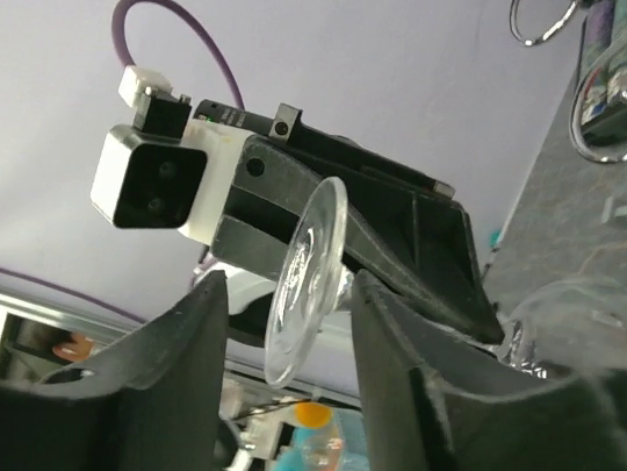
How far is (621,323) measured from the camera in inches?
22.00

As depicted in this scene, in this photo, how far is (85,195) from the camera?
0.835 meters

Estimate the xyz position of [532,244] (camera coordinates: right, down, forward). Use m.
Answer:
(0.325, 0.013, 0.758)

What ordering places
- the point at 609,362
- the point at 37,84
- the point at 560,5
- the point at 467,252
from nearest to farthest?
the point at 467,252
the point at 609,362
the point at 37,84
the point at 560,5

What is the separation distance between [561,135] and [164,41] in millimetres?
640

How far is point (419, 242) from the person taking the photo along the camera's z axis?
0.684ft

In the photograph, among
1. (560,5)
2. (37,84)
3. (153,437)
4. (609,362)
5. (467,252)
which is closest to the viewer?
(153,437)

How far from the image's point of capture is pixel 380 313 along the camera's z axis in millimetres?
106

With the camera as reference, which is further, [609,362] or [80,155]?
[80,155]

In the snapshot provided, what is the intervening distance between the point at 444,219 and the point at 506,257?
647 mm

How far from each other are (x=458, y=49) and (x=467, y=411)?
2.936 feet

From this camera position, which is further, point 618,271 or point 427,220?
point 618,271

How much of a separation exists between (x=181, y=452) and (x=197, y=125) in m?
0.178

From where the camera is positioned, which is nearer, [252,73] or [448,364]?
[448,364]

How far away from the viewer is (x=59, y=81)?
78.6cm

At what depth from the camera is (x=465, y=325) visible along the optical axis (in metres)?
0.162

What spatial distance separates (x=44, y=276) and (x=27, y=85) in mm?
323

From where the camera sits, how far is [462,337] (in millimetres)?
162

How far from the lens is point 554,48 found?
865 mm

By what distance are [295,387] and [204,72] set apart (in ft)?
1.901

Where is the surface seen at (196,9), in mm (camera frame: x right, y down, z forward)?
(-187, -361, 785)

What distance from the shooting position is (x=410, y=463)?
7.0 centimetres

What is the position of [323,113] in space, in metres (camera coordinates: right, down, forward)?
(0.016, -0.207, 0.849)
